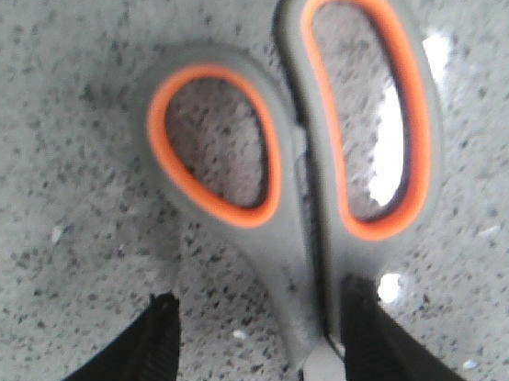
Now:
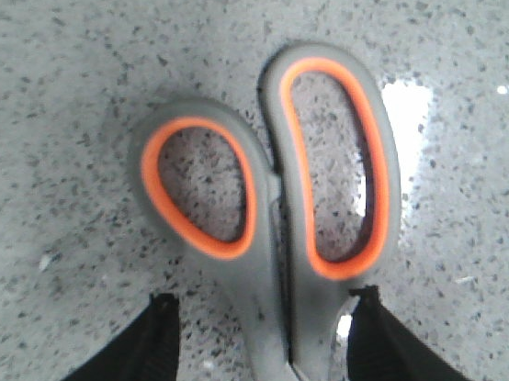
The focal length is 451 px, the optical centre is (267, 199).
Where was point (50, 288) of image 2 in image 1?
[66, 261]
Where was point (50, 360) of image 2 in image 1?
[70, 337]
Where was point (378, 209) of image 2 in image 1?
[420, 150]
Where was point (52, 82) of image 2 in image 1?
[47, 31]
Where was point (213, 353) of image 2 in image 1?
[244, 322]
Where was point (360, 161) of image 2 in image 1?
[396, 96]
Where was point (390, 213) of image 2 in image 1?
[432, 156]
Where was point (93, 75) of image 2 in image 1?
[90, 18]
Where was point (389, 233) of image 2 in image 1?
[431, 180]
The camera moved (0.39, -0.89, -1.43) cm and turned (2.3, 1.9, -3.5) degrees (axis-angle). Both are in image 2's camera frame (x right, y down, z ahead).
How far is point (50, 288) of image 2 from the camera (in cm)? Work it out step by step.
In image 1: (66, 261)
Lens distortion: small
Corrected for the turn = (66, 261) rotated by (-2.3, -1.9, 3.5) degrees = (42, 268)
Parallax in y = 268 - 288 = -20 px
Pixels from centre = 268 - 199 = 69 px
Depth = (focal length * move down - pixels from centre * move ahead) / parallax = (451 * (-0.89) - 69 * (-1.43)) / (-20) = (-401.39 - (-98.67)) / (-20) = -302.72 / (-20) = 15.1 cm
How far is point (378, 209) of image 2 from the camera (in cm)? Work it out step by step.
In image 1: (420, 150)
Lens distortion: small
Corrected for the turn = (420, 150) rotated by (-2.3, -1.9, 3.5) degrees = (405, 177)
Parallax in y = 177 - 209 = -32 px
Pixels from centre = 177 - 199 = -22 px
Depth = (focal length * move down - pixels from centre * move ahead) / parallax = (451 * (-0.89) - (-22) * (-1.43)) / (-32) = (-401.39 - 31.46) / (-32) = -432.85 / (-32) = 13.5 cm
